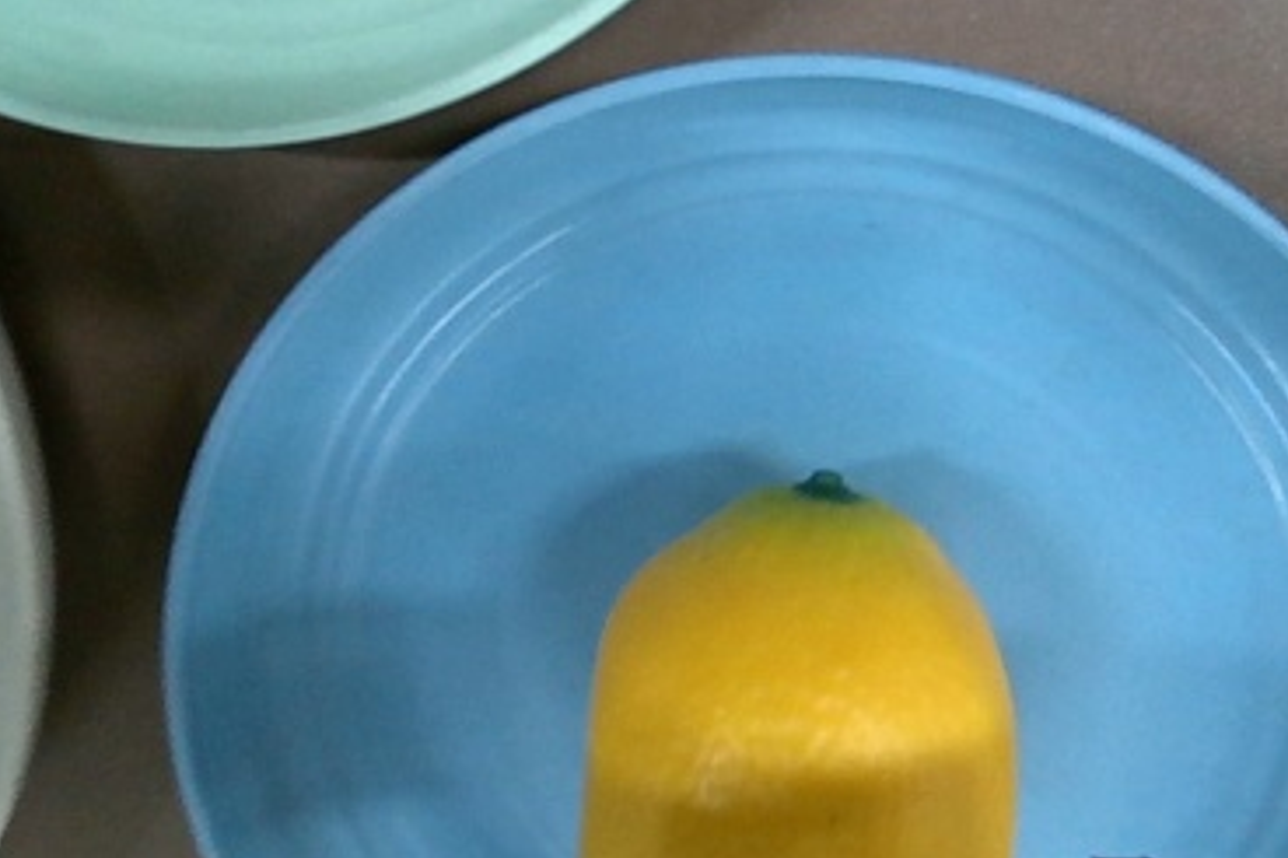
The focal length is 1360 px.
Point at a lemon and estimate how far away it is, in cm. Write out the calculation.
Location: (792, 789)
Opposite edges: (584, 775), (1017, 813)
Apparent span = sqrt((1017 - 584)^2 + (813 - 775)^2) = 435 px
Real span: about 5.7 cm
Depth = focal length * real span / apparent span = 1360 * 5.7 / 435 = 17.8 cm
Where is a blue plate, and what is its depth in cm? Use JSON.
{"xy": [1191, 460], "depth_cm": 20.1}
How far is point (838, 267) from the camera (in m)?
0.199
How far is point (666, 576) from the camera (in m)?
0.185
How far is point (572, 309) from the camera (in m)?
0.204
